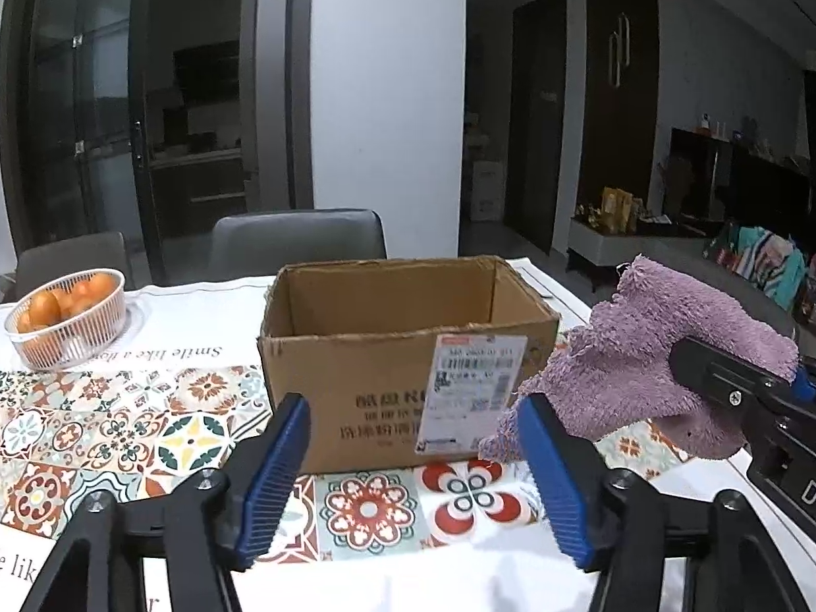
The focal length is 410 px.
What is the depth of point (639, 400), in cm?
13.6
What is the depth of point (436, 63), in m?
1.351
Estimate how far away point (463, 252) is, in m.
3.015
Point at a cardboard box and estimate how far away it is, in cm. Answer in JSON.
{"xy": [347, 337], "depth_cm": 27.9}
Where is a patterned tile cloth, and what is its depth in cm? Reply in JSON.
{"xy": [131, 432], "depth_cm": 35.9}
